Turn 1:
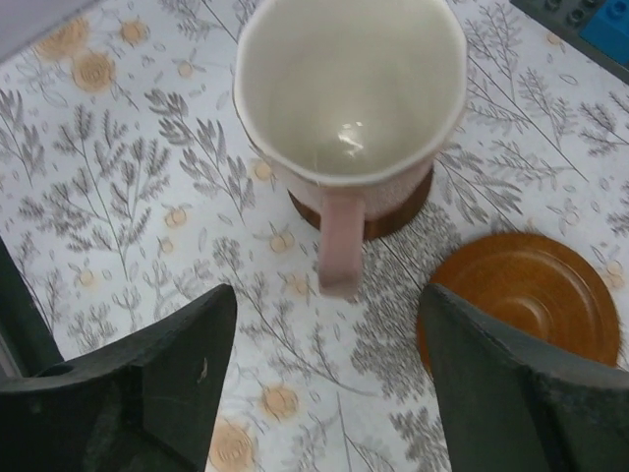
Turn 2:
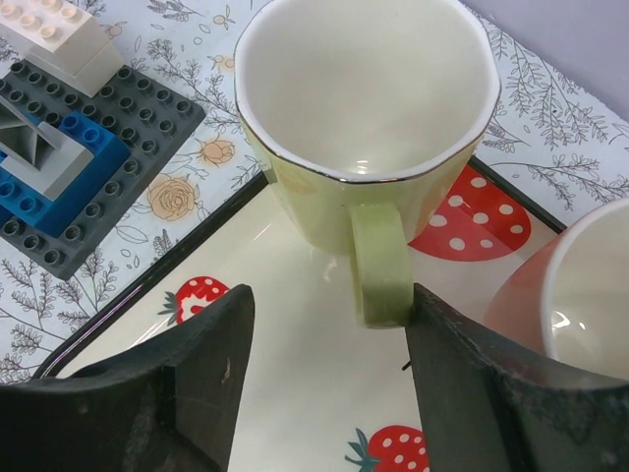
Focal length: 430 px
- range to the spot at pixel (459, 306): 216 mm.
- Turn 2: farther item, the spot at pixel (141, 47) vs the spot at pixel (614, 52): The spot at pixel (141, 47).
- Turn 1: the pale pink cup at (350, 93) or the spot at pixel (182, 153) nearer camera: The pale pink cup at (350, 93).
